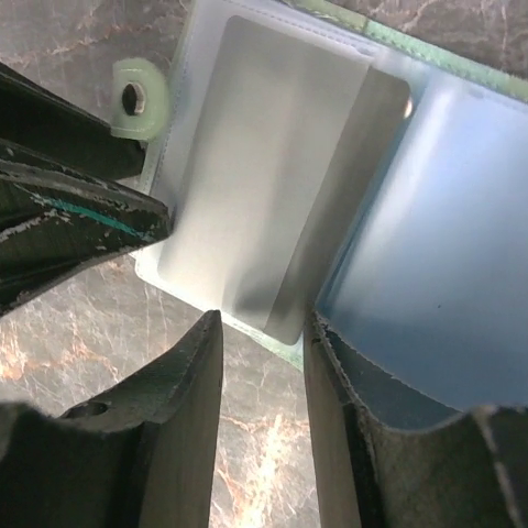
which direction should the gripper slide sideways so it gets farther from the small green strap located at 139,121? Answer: Right
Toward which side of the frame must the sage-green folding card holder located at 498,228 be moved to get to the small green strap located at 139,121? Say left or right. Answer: Left
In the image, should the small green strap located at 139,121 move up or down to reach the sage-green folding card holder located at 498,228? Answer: Down
